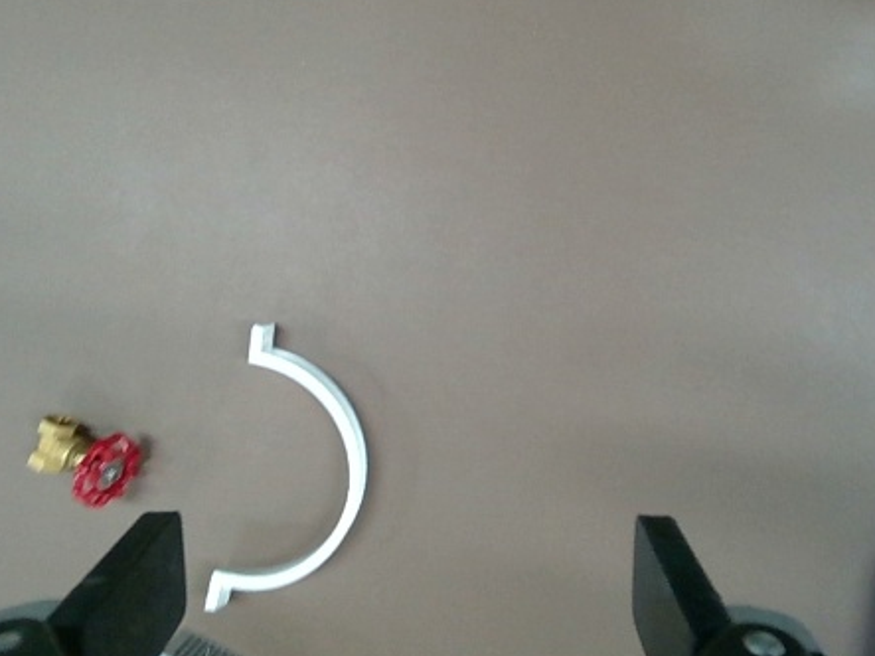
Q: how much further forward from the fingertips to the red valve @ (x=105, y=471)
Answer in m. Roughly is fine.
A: 0.34 m
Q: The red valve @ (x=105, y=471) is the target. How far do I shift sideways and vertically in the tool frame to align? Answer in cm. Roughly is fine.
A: 23 cm to the left / 11 cm down
